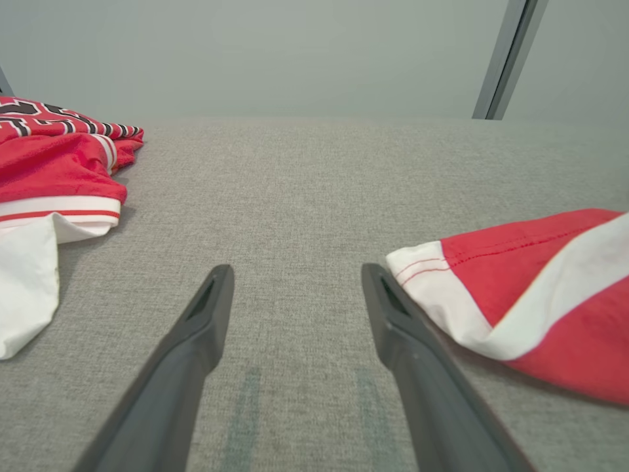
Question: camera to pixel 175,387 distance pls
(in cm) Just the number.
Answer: 6.5

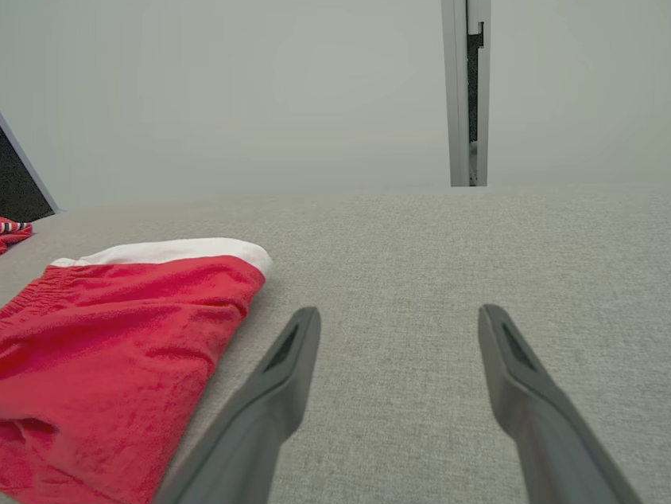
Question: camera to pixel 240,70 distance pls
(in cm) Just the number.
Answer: 69.7

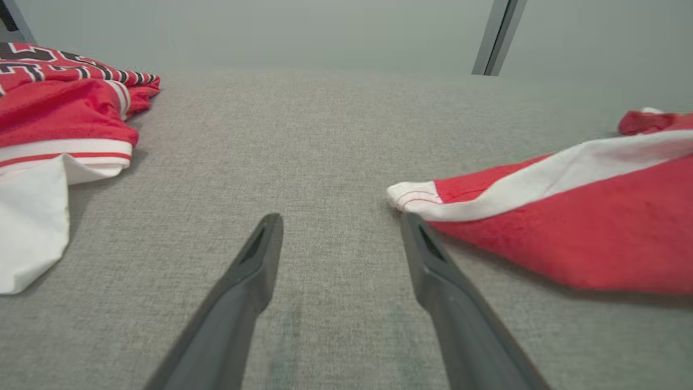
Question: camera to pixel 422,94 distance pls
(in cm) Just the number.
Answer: 30.5

